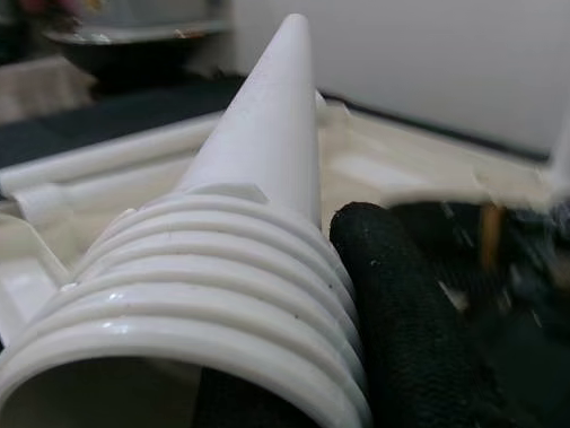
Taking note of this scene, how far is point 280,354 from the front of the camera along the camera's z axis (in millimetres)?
65

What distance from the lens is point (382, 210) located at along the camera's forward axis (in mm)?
93

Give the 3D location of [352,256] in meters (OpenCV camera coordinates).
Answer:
(0.012, 0.008, 0.081)

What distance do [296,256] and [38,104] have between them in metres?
1.205

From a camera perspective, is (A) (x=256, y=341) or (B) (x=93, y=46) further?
(B) (x=93, y=46)

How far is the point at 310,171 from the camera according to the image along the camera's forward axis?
0.113 meters

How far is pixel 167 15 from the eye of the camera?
0.891 m

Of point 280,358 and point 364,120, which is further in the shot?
point 364,120

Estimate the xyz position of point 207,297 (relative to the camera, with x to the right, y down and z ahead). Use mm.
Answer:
(-11, 12, 67)

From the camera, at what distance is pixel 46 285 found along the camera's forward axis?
33.2 centimetres

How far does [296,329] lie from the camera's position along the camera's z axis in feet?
0.223

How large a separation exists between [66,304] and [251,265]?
29mm

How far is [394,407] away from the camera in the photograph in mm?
64

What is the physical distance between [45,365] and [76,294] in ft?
0.036

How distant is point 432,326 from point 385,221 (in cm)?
2.7

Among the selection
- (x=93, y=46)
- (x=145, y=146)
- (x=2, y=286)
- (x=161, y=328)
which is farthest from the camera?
(x=93, y=46)

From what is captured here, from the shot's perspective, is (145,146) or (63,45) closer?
(145,146)

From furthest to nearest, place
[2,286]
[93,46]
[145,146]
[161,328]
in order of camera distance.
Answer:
[93,46]
[145,146]
[2,286]
[161,328]

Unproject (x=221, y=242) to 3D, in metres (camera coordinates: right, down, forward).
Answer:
(-0.010, 0.005, 0.074)

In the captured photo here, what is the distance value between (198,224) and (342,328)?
0.094ft

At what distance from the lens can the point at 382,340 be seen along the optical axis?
6.9cm

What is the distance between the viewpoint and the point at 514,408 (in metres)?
0.060

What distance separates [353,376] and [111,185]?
0.386m
